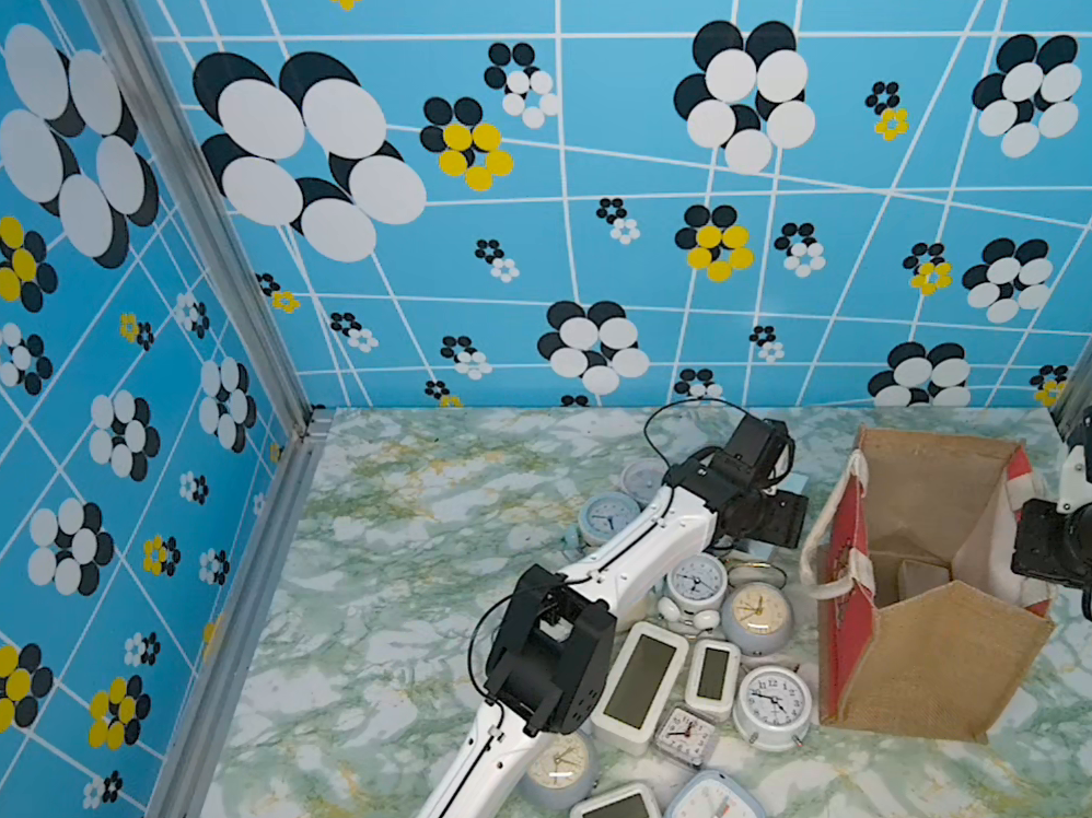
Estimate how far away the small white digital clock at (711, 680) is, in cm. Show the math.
Physical size: about 9.4 cm
Endpoints: (705, 721), (717, 640)
Size in the image = sqrt((717 - 705)^2 + (721 - 640)^2) = 82 px
Focal length: about 810 px
Depth = focal length * physical size / size in the image = 810 * 9.4 / 82 = 92.9 cm
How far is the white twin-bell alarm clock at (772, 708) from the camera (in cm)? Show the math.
Physical size: about 9.6 cm
Endpoints: (763, 752), (781, 665)
Size in the image = sqrt((781 - 763)^2 + (752 - 665)^2) = 89 px
Depth = focal length * physical size / size in the image = 810 * 9.6 / 89 = 87.4 cm
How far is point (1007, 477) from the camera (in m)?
0.886
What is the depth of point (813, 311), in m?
1.123
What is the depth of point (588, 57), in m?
0.876
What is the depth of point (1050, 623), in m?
0.724
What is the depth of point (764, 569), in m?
1.006
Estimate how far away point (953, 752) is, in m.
0.895
